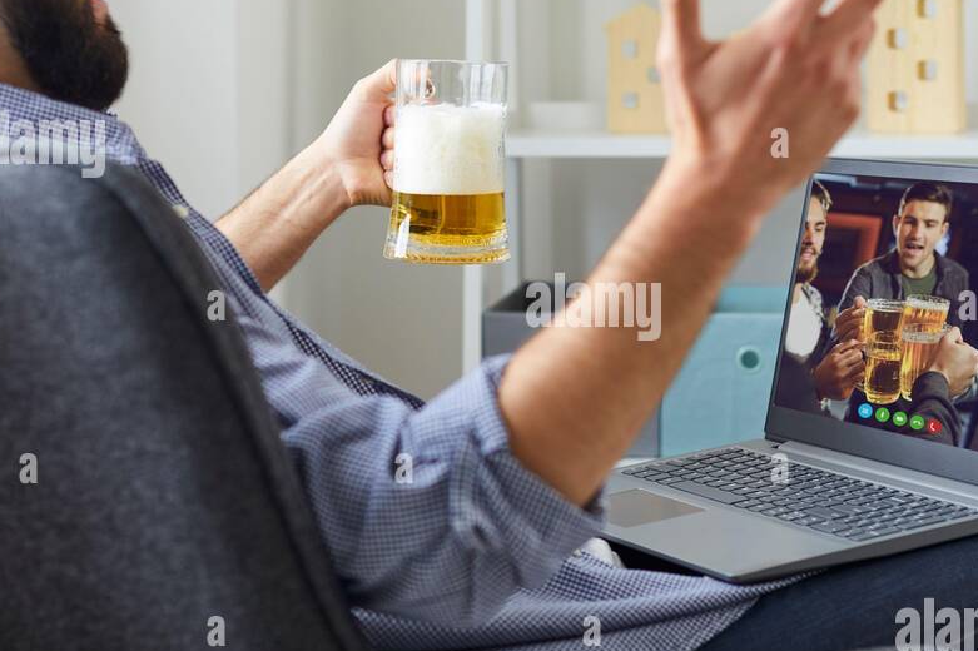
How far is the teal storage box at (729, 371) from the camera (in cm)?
187.4
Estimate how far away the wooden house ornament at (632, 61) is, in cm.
199.5
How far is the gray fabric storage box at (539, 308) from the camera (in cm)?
190.1
